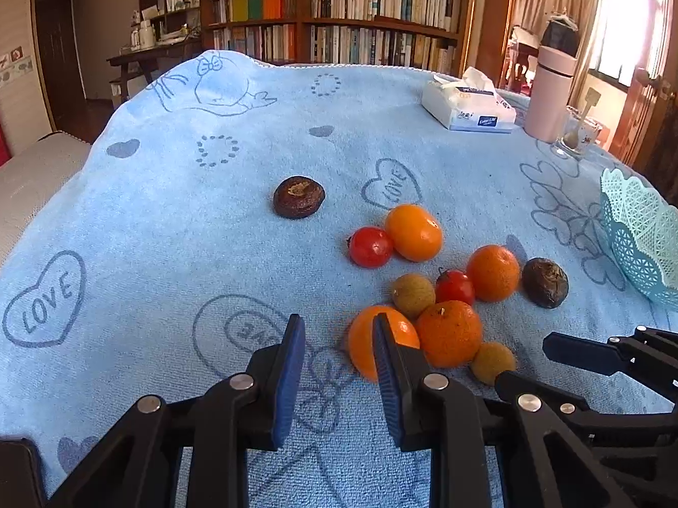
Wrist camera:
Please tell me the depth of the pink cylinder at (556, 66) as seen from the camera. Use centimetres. Roughly 32.9 cm.
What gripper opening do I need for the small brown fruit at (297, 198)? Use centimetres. About 3.8 cm, judging by the image.
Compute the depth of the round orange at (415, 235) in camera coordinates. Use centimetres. Close to 20.9 cm.
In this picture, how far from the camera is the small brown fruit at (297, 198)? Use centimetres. Depth: 24.0 cm.
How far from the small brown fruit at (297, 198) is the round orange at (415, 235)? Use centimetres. It's about 9.5 cm.
